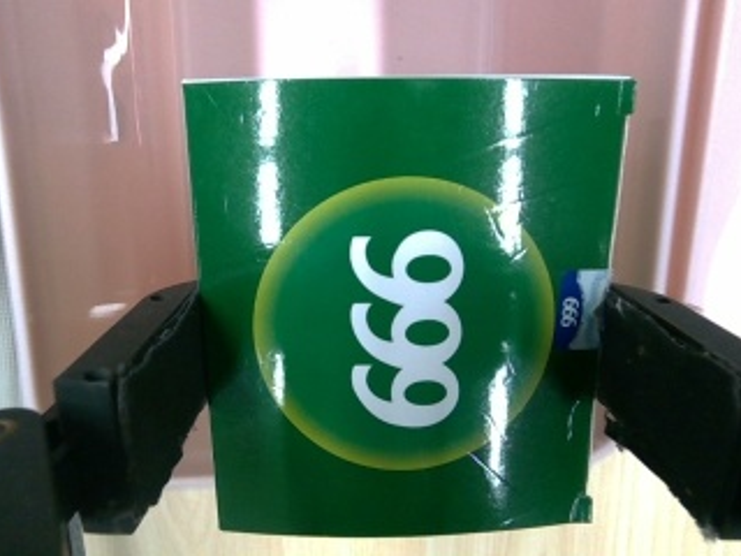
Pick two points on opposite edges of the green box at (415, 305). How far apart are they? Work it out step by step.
Actual span ≈ 6.8 cm
Endpoints: (204, 305), (593, 305)
Apparent span = 593 − 204 = 389 px
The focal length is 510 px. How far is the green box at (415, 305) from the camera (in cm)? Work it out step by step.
Depth = focal length × actual span / apparent span = 510 × 6.8 / 389 = 8.9 cm
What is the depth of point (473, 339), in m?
0.087
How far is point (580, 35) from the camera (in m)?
0.226
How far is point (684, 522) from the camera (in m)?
0.287
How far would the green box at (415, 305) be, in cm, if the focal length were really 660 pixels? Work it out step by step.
Depth = focal length × actual span / apparent span = 660 × 6.8 / 389 = 11.5 cm
